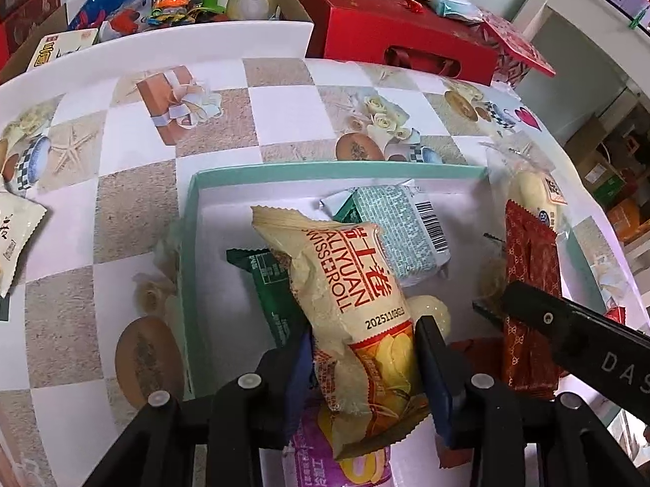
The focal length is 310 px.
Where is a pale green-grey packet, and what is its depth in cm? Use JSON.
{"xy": [399, 228], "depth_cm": 17.3}
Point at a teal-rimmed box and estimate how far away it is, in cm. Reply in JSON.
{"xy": [189, 253], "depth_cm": 13.5}
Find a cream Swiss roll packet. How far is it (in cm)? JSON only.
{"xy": [349, 303], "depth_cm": 9.9}
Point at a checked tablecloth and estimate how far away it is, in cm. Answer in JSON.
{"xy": [139, 203], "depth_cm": 15.6}
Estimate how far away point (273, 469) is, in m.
0.115
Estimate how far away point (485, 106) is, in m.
0.344
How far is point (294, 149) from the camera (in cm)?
21.4
